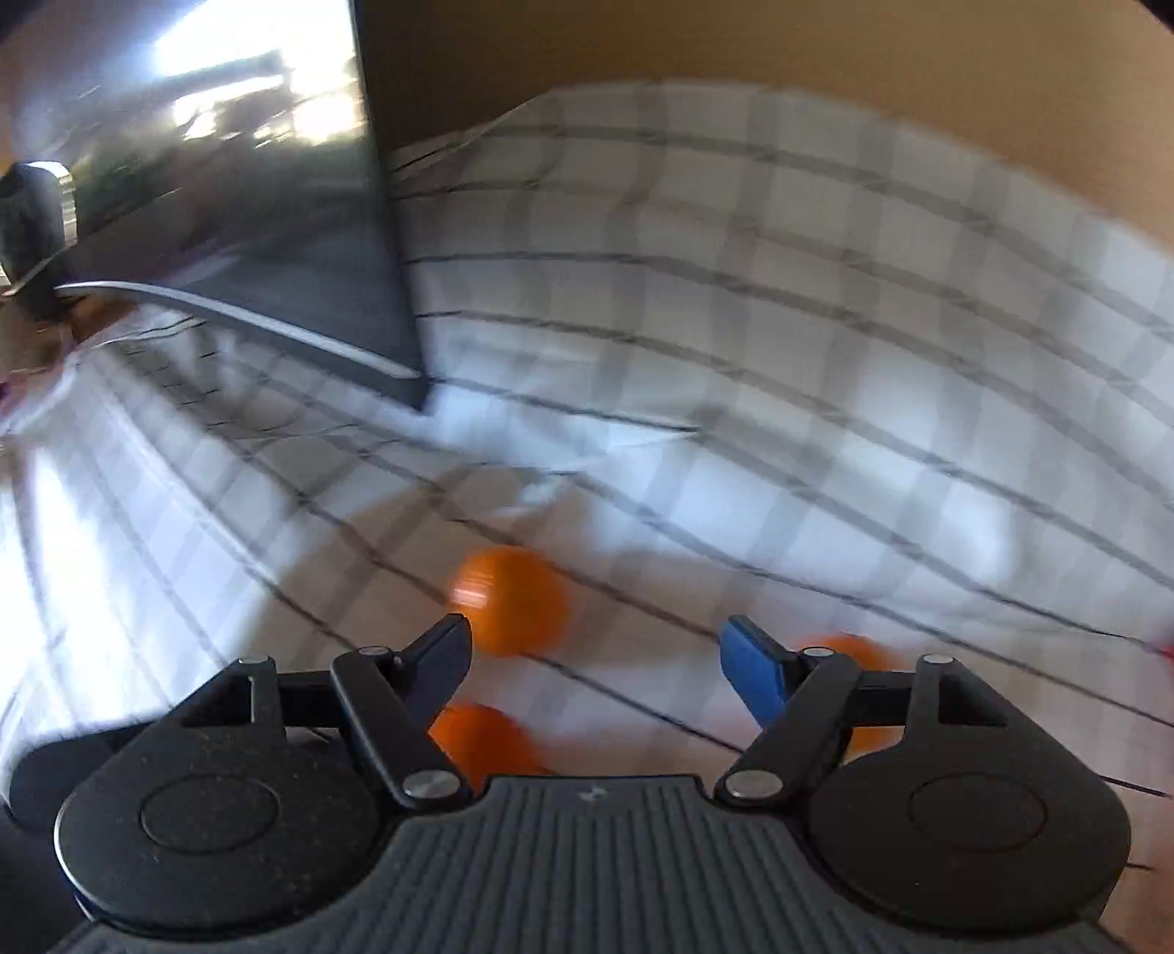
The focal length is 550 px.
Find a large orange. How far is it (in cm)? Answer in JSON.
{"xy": [511, 597], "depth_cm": 18.7}
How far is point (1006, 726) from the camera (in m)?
0.060
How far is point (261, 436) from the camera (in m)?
0.233
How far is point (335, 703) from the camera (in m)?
0.078
